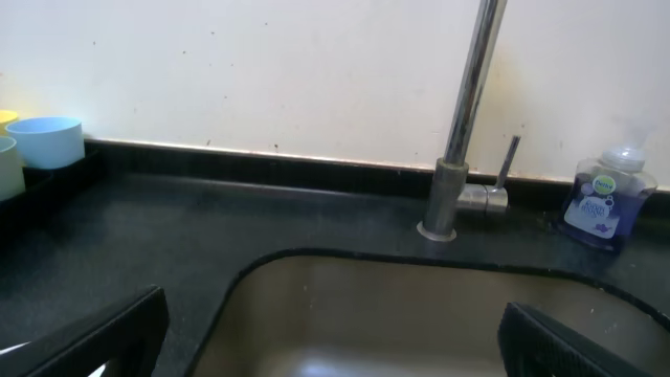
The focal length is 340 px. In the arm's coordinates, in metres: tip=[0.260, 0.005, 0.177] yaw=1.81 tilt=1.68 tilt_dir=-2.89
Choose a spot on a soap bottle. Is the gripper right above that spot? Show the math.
Soap bottle: at (602, 199)
Spot straight below the gripper: below the image
Gap right in the image ≈ 0.286 m
Gap up in the image ≈ 0.283 m
Image right, in the arm's axes = (cos(yaw), sin(yaw)) = (cos(1.81), sin(1.81)) = (-0.237, 0.972)
Image up, in the arm's axes = (-sin(yaw), cos(yaw)) = (-0.972, -0.237)
Move = gap right * image right + gap up * image up = 0.286 * (-0.237, 0.972) + 0.283 * (-0.972, -0.237) = (-0.343, 0.211) m
Target = tip + move = (0.260, 0.005) + (-0.343, 0.211) = (-0.083, 0.216) m
Distance to move = sqrt((-0.343)^2 + 0.211^2) = 0.403 m
Lined up (within 0.02 m)? 0.403 >= 0.02, so no
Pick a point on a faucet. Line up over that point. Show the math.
Faucet: at (467, 115)
Spot straight below the gripper: below the image
Gap right in the image ≈ 0.113 m
Gap up in the image ≈ 0.275 m
Image right, in the arm's axes = (cos(yaw), sin(yaw)) = (cos(1.81), sin(1.81)) = (-0.237, 0.972)
Image up, in the arm's axes = (-sin(yaw), cos(yaw)) = (-0.972, -0.237)
Move = gap right * image right + gap up * image up = 0.113 * (-0.237, 0.972) + 0.275 * (-0.972, -0.237) = (-0.294, 0.045) m
Target = tip + move = (0.260, 0.005) + (-0.294, 0.045) = (-0.034, 0.050) m
Distance to move = sqrt((-0.294)^2 + 0.045^2) = 0.297 m
Lined up already (within 0.02 m)? 0.297 >= 0.02, so no
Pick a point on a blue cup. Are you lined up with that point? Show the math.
Blue cup: at (44, 141)
Spot straight below the gripper: below the image
Gap right in the image ≈ -0.348 m
Gap up in the image ≈ 0.268 m
Image right, in the arm's axes = (cos(yaw), sin(yaw)) = (cos(1.81), sin(1.81)) = (-0.237, 0.972)
Image up, in the arm's axes = (-sin(yaw), cos(yaw)) = (-0.972, -0.237)
Move = gap right * image right + gap up * image up = -0.348 * (-0.237, 0.972) + 0.268 * (-0.972, -0.237) = (-0.178, -0.402) m
Target = tip + move = (0.260, 0.005) + (-0.178, -0.402) = (0.082, -0.397) m
Distance to move = sqrt((-0.178)^2 + (-0.402)^2) = 0.440 m
Lined up (within 0.02 m)? 0.440 >= 0.02, so no
